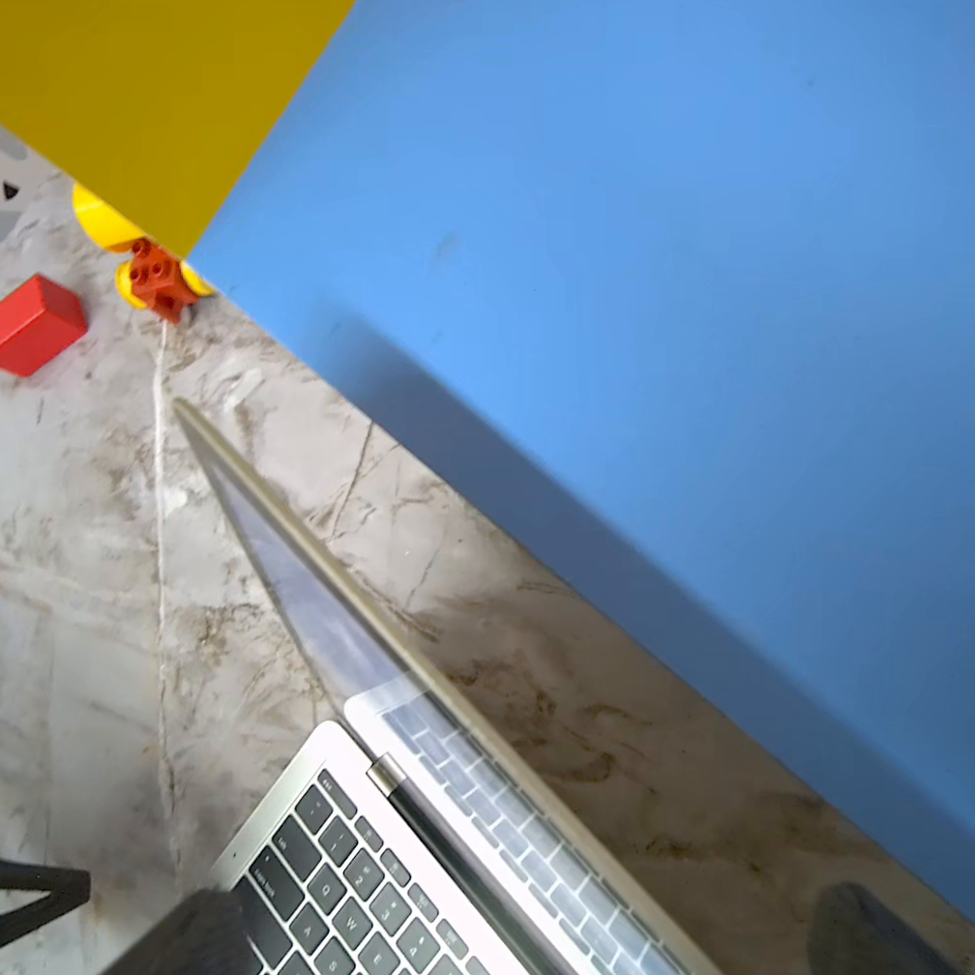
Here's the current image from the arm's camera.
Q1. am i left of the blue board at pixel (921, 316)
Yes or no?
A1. Yes.

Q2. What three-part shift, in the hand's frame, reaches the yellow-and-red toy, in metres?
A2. Left by 0.216 meters, then up by 0.048 meters, then forward by 0.331 meters.

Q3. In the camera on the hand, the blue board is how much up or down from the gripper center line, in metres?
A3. Up by 0.067 meters.

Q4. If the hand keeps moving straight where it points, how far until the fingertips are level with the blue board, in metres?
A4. Approximately 0.084 meters.

